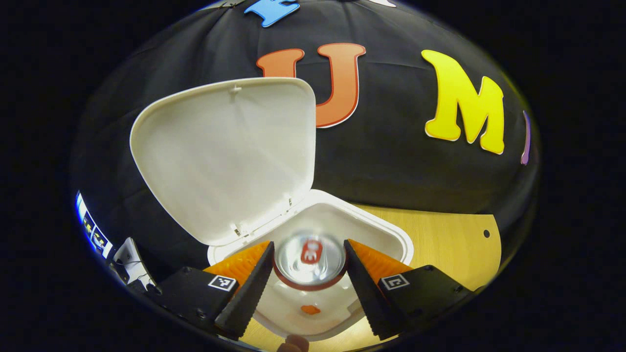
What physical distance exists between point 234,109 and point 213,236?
0.173 meters

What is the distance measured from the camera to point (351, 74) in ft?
0.883

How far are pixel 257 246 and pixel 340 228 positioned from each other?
13.4 cm

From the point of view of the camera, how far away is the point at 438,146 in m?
0.282

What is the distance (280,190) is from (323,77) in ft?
1.005

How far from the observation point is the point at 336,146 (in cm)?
38.4

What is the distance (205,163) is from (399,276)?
0.186m

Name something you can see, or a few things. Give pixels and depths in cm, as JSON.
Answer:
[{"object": "garbage bin", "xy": [391, 233], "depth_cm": 16.0}]

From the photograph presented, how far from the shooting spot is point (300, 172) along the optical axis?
23.3cm

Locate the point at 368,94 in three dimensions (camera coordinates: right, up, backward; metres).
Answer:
(0.126, 0.213, -0.284)

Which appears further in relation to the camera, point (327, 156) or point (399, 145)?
point (327, 156)

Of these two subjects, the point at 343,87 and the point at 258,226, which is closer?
the point at 258,226

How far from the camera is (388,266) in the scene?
0.087m

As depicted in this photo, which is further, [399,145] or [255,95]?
[399,145]

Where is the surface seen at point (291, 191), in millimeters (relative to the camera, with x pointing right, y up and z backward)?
(-31, -23, -238)

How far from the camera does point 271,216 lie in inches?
8.51

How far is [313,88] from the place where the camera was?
0.315m

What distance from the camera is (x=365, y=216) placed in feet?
0.628
